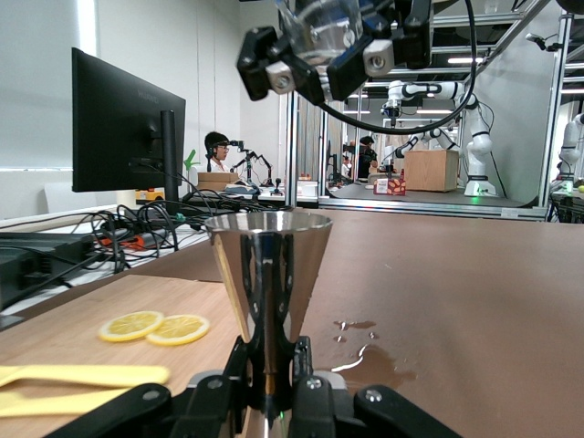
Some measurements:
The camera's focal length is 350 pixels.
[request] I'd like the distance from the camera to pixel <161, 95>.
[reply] That's 112.7 centimetres.
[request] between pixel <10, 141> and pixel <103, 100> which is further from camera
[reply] That's pixel <10, 141>.
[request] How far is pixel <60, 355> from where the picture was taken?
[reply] Around 28.7 centimetres.
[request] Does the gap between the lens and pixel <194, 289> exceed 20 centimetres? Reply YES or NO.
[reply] YES
